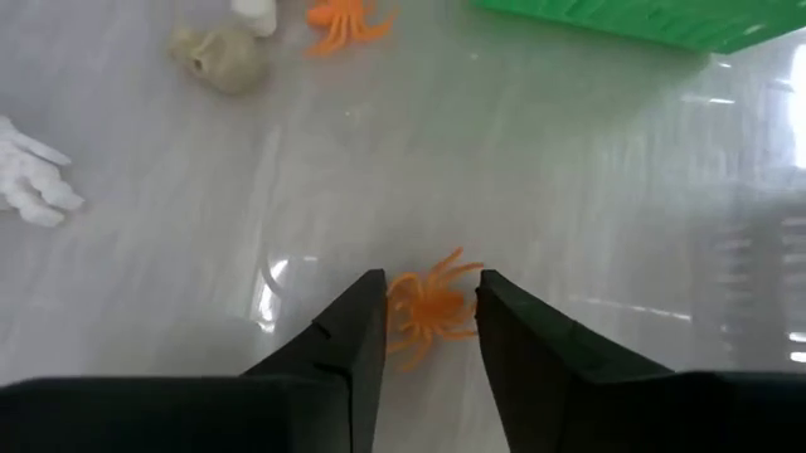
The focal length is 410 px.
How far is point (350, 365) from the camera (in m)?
0.060
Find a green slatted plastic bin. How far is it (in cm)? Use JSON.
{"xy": [707, 25], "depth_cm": 11.5}
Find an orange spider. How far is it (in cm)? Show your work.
Position in the image: (435, 303)
Edge pixels: (415, 273), (451, 339)
Apparent size = sqrt((451 - 415)^2 + (339 - 273)^2) = 75 px
Actual size ≈ 2.0 cm
Depth = focal length * actual size / apparent size = 410 * 2.0 / 75 = 10.9 cm
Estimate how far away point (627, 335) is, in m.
0.116
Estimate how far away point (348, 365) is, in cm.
6.0
